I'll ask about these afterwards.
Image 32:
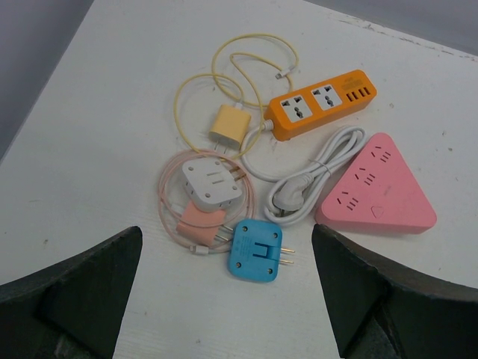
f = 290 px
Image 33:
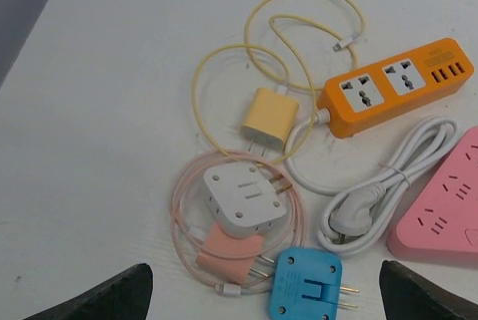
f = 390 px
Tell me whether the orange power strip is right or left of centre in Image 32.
Right.

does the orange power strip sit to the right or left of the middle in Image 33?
Right.

